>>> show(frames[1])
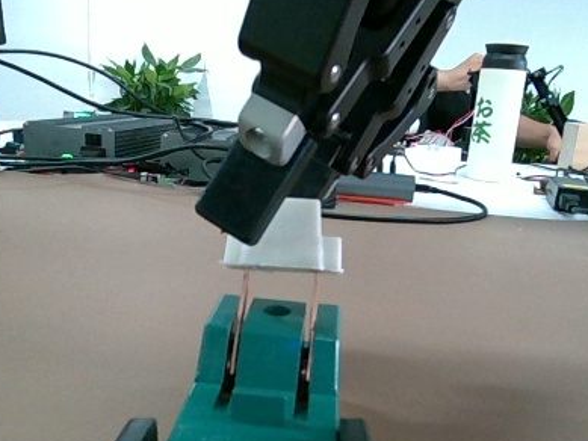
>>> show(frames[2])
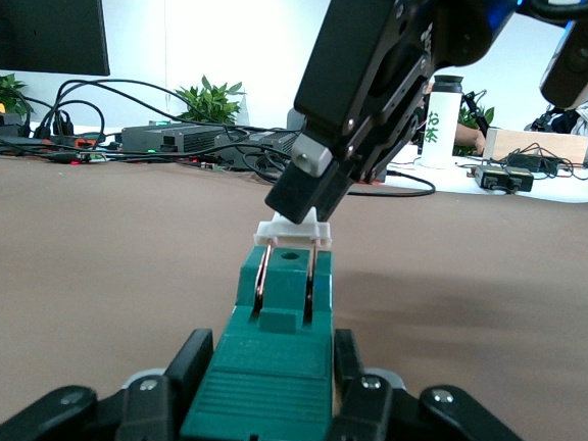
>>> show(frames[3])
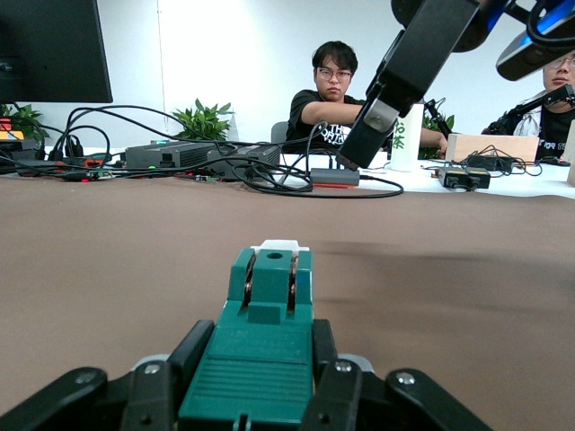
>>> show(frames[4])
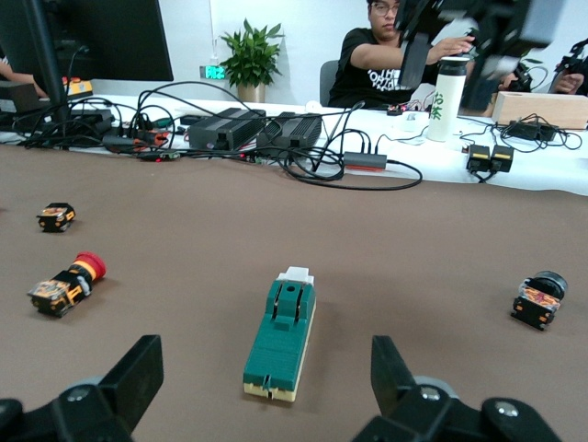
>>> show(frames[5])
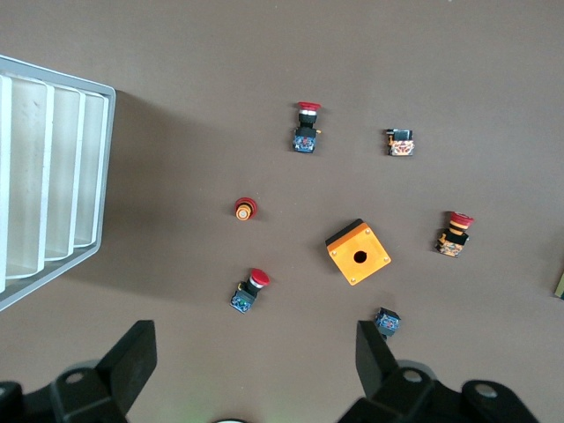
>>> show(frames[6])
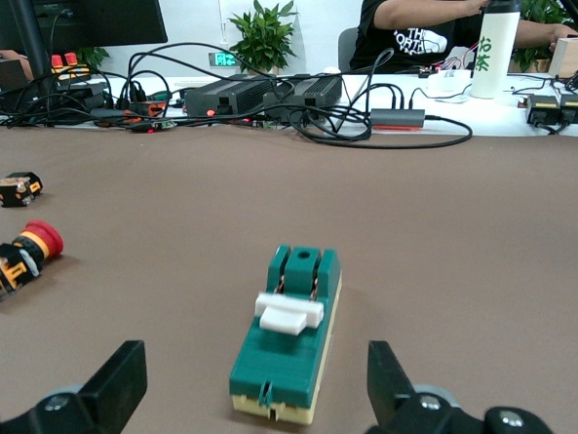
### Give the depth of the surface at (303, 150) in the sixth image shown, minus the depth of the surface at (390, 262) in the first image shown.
6.4 inches

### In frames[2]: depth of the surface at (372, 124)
approximately 8.1 inches

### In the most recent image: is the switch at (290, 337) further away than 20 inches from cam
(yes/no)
no

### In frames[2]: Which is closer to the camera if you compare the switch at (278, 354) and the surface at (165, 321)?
the switch at (278, 354)

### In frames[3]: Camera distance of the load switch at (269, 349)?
approximately 5.4 inches

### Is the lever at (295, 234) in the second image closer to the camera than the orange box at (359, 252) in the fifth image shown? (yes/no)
yes

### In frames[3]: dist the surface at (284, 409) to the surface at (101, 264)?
approximately 9.3 inches

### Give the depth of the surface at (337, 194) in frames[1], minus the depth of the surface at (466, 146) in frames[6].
4.1 inches

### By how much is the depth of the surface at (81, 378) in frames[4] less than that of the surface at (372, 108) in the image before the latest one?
9.8 inches

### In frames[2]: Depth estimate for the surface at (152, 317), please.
approximately 8.8 inches

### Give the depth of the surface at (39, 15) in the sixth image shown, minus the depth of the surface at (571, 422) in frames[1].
25.3 inches

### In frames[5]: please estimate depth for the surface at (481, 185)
approximately 23.4 inches

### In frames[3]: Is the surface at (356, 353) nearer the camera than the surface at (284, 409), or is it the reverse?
the surface at (284, 409)

